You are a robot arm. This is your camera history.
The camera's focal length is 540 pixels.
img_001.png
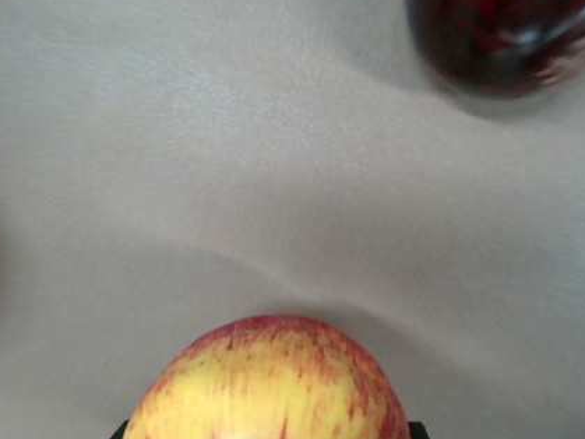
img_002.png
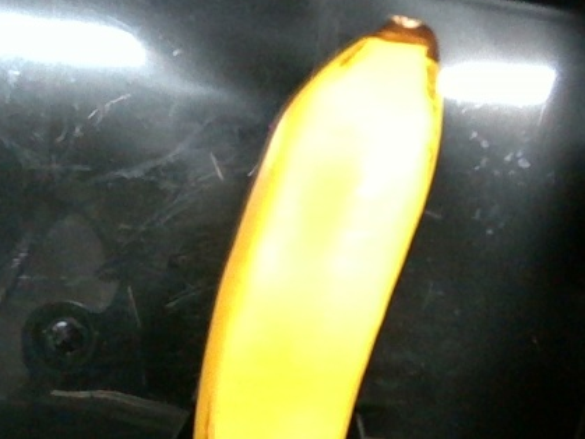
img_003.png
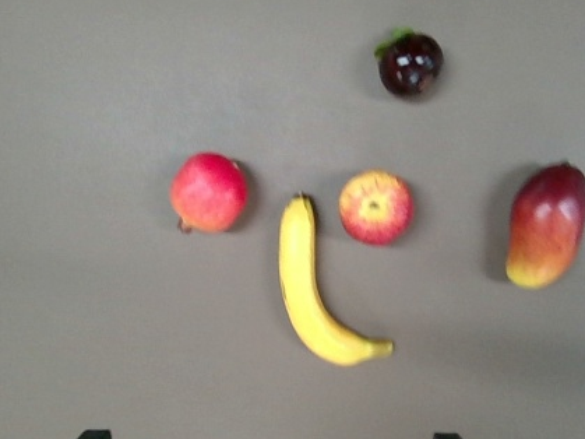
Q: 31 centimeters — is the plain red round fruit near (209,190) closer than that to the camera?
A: no
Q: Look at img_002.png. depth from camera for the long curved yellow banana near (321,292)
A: approximately 11.1 centimeters
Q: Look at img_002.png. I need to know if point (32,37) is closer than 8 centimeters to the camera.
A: no
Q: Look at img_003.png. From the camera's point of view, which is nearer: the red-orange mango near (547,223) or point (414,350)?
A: the red-orange mango near (547,223)
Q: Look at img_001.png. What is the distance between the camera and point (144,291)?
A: approximately 19.3 centimeters
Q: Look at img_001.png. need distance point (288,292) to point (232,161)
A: approximately 4.9 centimeters
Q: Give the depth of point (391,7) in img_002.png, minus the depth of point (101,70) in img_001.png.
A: -5.3 centimeters
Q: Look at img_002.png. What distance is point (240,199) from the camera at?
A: approximately 14.3 centimeters
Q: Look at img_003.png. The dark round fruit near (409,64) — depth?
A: approximately 50.8 centimeters
